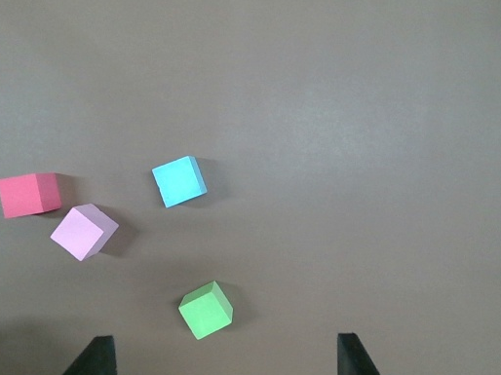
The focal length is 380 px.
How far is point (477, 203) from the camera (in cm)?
61.6
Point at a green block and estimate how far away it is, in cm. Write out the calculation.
Pixel: (206, 308)
Edges: (196, 290), (216, 330)
Size in the image = sqrt((216 - 196)^2 + (330 - 290)^2) = 45 px
Real size: about 6.9 cm
Depth = focal length * real size / size in the image = 380 * 6.9 / 45 = 58.3 cm
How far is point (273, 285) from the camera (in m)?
0.631
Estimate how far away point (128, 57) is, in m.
0.599
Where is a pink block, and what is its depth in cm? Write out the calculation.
Pixel: (87, 229)
Edges: (68, 252), (100, 210)
Size in the image = sqrt((100 - 68)^2 + (252 - 210)^2) = 53 px
Real size: about 8.2 cm
Depth = focal length * real size / size in the image = 380 * 8.2 / 53 = 58.8 cm
